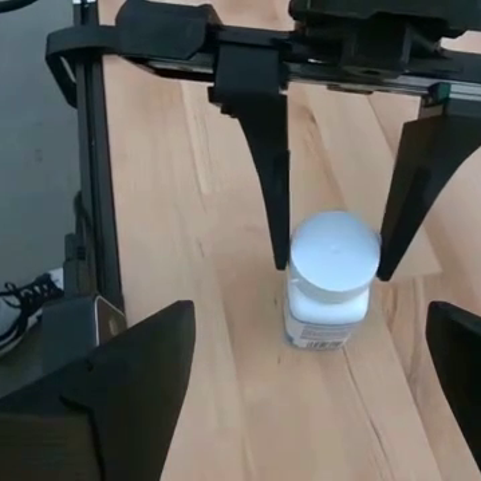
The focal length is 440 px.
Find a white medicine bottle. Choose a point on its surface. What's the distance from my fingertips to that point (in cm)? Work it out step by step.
Where the fingertips would meet: at (319, 316), depth ≈ 10.9 cm
White medicine bottle: at (334, 241), depth ≈ 18.5 cm
Forward = object depth - fingertip depth = 18.5 - 10.9 = 7.6 cm
Right of the fingertips ≈ 1.4 cm
Down from the fingertips ≈ -1.9 cm
Distance = sqrt(forward^2 + right^2 + down^2) = sqrt(7.6^2 + 1.4^2 + (-1.9)^2) = 8.0 cm
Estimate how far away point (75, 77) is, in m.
0.34
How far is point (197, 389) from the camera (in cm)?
23.6
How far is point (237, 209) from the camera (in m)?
0.29
